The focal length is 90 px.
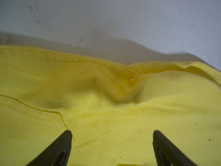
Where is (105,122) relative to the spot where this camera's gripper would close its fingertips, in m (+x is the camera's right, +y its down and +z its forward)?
(-0.011, 0.012, 0.058)

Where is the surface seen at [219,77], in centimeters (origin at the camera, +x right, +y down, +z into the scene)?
(19.1, -0.9, 15.8)

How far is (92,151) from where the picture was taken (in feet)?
0.544

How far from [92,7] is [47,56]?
78 mm

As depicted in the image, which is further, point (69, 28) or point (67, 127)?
point (67, 127)

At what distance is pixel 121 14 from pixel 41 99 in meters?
0.145

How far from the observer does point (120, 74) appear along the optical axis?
12.4 centimetres

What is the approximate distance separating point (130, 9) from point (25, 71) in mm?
148

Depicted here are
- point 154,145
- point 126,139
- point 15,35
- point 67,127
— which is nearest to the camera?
point 154,145

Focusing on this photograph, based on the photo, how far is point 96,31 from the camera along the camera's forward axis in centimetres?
12.2

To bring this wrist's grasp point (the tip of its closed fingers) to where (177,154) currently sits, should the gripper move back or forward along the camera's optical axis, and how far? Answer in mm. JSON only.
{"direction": "back", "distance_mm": 32}

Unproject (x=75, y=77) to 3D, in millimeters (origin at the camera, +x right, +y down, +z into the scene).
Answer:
(-43, -6, 115)

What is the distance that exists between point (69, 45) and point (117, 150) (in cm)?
18.5

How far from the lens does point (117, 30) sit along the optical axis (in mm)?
124

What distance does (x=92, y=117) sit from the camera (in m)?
0.146

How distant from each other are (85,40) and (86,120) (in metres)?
0.111

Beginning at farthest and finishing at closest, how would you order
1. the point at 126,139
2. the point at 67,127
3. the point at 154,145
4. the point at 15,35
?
the point at 126,139
the point at 67,127
the point at 15,35
the point at 154,145

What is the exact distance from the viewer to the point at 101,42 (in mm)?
126

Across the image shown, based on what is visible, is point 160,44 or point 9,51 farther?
point 160,44

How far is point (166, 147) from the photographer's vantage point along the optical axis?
72 mm

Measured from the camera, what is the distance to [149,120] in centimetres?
16.5

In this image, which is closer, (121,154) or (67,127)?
(67,127)

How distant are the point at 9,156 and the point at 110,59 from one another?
0.206 m

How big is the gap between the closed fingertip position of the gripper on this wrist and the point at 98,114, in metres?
0.055

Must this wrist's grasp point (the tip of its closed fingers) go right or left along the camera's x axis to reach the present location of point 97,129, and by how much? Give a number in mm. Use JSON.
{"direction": "left", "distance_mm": 24}

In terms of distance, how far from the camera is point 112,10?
0.385ft

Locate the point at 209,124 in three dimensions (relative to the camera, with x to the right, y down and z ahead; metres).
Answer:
(0.209, 0.081, 0.191)
